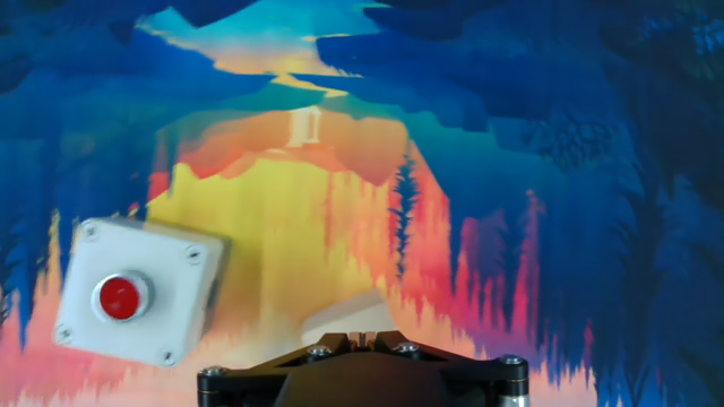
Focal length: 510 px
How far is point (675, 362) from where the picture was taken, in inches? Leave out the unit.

15.9

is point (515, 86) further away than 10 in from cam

yes

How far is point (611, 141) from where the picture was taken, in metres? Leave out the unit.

0.398

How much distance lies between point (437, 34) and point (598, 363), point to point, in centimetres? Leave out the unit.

28.3

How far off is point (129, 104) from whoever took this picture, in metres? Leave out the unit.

0.373

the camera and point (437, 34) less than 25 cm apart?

no

